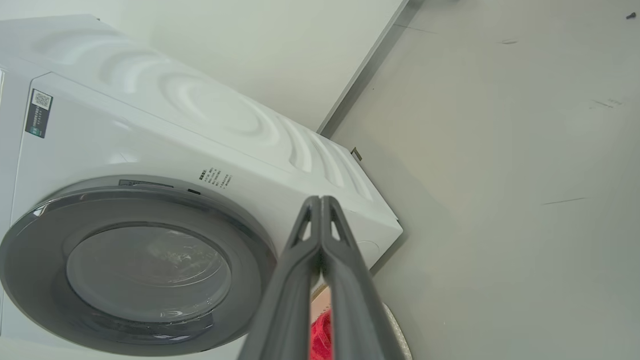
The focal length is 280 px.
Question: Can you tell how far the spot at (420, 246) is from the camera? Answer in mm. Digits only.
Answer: 610

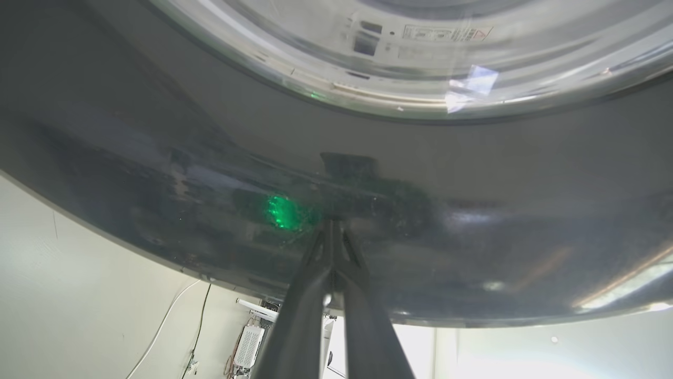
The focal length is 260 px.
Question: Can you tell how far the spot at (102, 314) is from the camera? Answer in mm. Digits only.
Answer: 587

